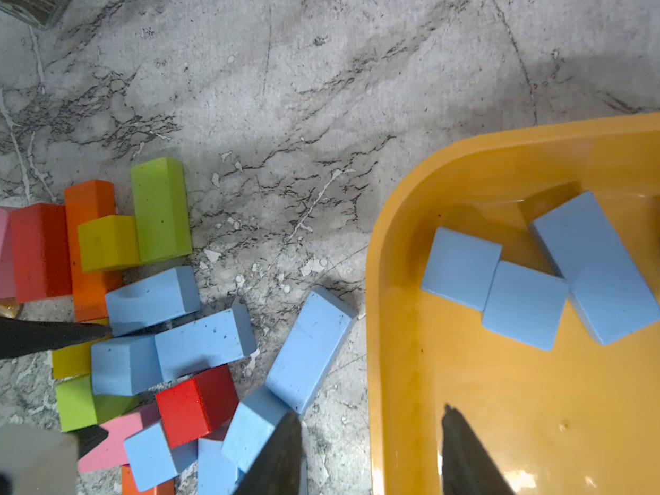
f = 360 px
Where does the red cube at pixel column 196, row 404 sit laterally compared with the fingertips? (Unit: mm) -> Close to 102 mm to the left.
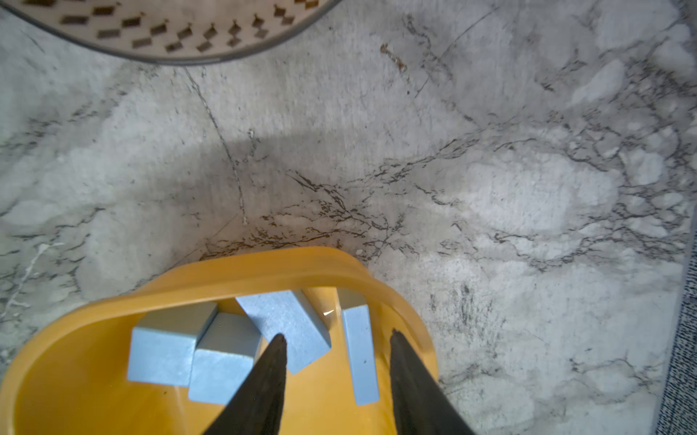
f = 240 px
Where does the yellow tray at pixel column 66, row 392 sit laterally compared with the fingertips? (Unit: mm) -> Close to 117 mm to the left.
